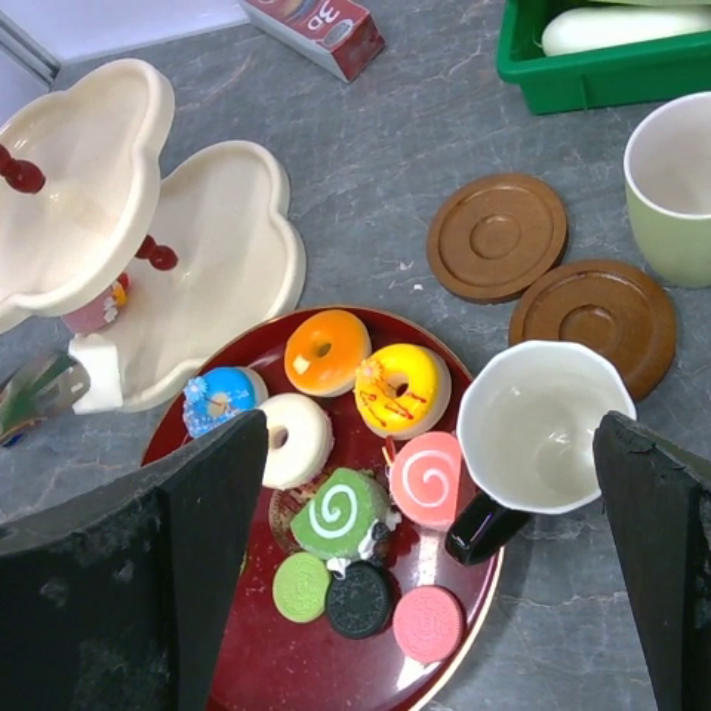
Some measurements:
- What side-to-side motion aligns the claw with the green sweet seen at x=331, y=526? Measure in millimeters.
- 64 mm to the left, approximately.
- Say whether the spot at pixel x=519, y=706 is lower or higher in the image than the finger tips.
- The spot at pixel x=519, y=706 is lower in the image.
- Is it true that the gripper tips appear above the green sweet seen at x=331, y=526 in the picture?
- Yes.
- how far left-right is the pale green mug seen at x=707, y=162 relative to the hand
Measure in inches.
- Close to 6.7 in to the right.
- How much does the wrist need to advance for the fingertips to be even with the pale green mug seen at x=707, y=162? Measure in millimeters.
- Around 233 mm forward.
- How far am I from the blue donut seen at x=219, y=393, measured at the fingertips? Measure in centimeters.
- About 34.0 cm straight-line.
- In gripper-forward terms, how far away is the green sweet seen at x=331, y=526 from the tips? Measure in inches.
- About 2.8 in, forward only.
